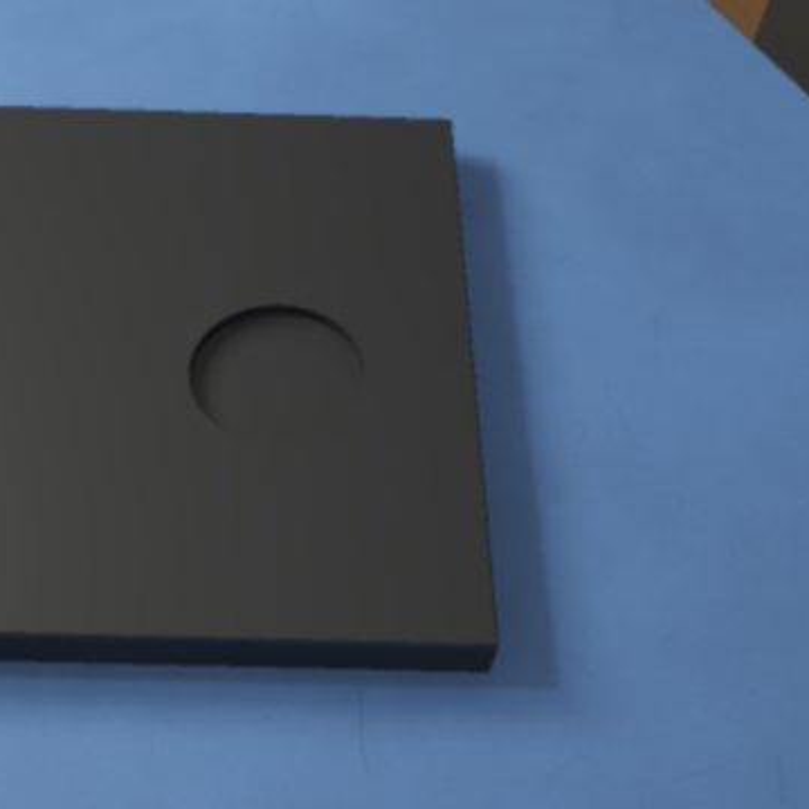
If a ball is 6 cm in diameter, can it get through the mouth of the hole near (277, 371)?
no
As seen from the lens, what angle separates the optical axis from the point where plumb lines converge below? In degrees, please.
37
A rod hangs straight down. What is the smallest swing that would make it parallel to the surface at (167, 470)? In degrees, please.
90
